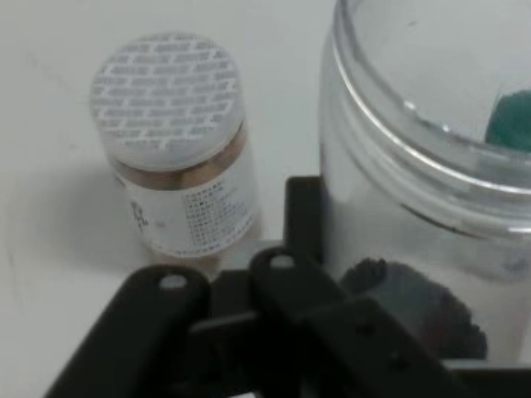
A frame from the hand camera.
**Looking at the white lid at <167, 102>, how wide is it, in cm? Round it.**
6 cm

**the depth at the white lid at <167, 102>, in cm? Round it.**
38 cm

